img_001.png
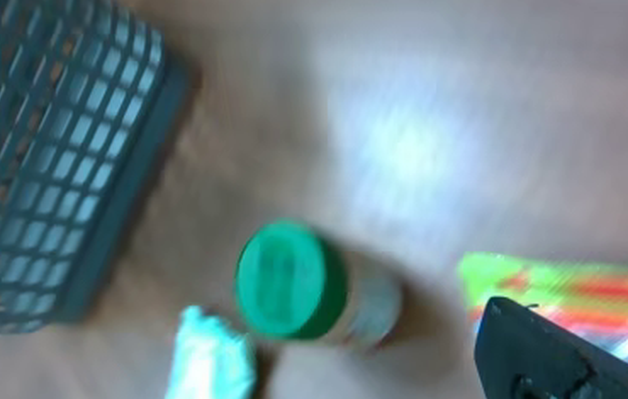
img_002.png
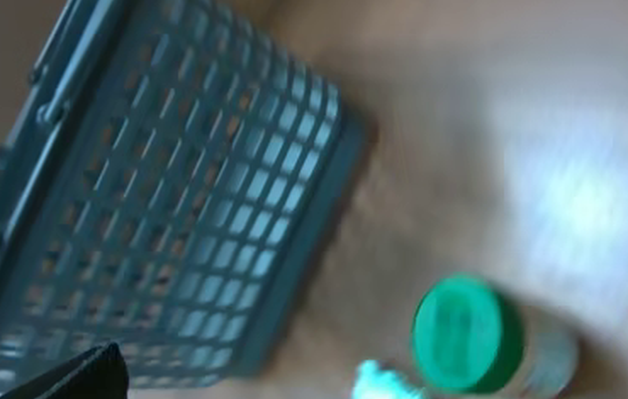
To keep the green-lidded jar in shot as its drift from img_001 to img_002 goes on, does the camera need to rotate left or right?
right
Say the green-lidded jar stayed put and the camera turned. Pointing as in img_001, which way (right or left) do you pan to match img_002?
left
